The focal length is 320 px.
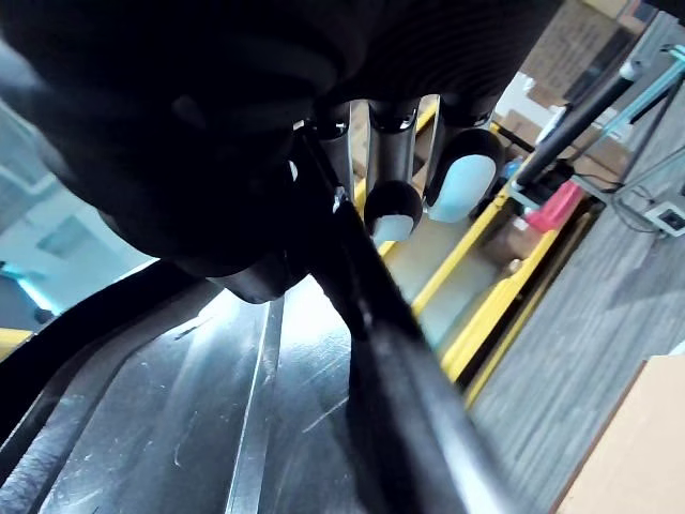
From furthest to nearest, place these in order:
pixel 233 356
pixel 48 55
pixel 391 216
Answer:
pixel 233 356, pixel 391 216, pixel 48 55

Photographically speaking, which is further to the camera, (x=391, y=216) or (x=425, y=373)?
(x=391, y=216)

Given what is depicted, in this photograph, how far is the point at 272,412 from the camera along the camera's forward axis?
4.78 inches

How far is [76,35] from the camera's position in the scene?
0.039m

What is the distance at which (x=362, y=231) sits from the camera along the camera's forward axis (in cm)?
8.8

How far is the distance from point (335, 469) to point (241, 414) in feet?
0.158

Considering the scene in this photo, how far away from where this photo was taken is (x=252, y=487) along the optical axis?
11.1 centimetres

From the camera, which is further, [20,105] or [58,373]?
[58,373]

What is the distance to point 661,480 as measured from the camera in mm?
214

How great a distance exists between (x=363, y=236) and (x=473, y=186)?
0.047 metres

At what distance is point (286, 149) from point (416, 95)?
1.54 inches

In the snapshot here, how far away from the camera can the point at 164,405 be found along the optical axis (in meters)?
0.158

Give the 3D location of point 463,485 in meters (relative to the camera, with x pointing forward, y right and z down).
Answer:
(0.064, 0.026, 0.043)

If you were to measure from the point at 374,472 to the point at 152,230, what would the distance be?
3.22 inches

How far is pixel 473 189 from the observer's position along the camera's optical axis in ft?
0.358

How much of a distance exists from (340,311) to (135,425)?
136mm

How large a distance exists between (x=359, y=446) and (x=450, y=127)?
98 millimetres

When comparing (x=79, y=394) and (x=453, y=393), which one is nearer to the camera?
(x=453, y=393)

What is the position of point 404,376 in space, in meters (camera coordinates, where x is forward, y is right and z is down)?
(0.079, 0.017, 0.027)

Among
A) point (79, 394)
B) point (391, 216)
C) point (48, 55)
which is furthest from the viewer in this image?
point (79, 394)

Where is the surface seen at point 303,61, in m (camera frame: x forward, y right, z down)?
(0.055, -0.005, -0.034)

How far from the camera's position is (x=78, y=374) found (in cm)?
19.6

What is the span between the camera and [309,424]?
113 mm
